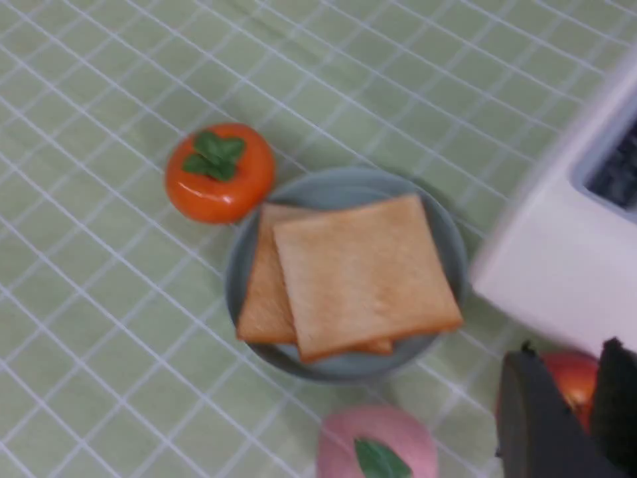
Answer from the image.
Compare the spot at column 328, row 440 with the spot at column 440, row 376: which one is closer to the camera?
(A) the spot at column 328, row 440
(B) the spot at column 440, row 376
A
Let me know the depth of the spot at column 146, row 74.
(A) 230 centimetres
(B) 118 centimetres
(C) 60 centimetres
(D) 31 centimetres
C
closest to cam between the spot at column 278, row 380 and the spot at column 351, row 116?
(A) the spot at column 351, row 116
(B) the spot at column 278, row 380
B
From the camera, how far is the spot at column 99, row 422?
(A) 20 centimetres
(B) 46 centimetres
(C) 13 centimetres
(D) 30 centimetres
B
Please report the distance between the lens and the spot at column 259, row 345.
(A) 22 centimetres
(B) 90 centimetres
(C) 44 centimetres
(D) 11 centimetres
C
